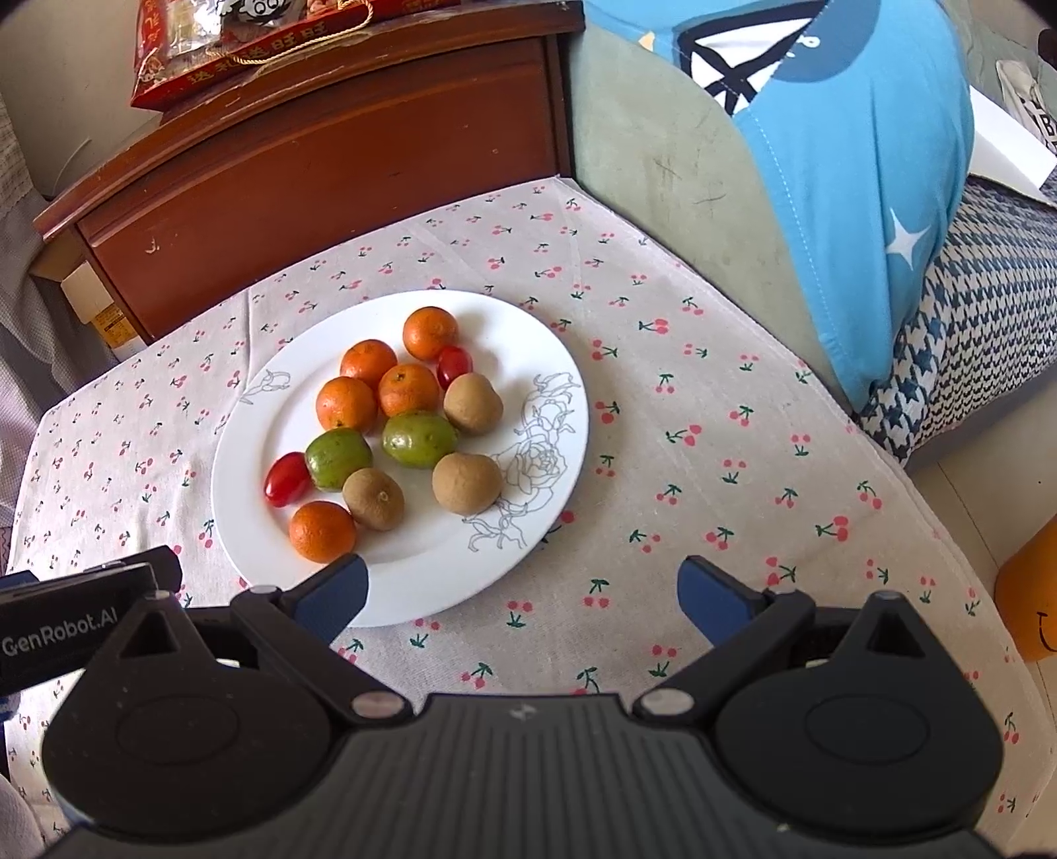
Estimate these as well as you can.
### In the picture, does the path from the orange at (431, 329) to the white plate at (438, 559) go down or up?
Down

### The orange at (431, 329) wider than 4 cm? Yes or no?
No

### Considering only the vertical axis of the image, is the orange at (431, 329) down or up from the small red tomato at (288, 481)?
Up

